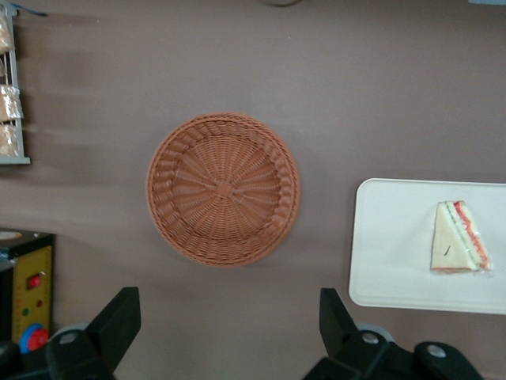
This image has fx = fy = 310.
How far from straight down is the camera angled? approx. 6 deg
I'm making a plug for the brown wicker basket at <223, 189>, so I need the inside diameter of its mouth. approx. 10.8 inches
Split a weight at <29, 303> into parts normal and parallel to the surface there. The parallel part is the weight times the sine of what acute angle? approx. 89 deg
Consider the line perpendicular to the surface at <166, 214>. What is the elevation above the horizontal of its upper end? approx. 35 deg
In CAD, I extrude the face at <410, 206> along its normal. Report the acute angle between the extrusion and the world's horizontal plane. approx. 89 deg
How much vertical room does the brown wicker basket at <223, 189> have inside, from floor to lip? approx. 1.8 inches
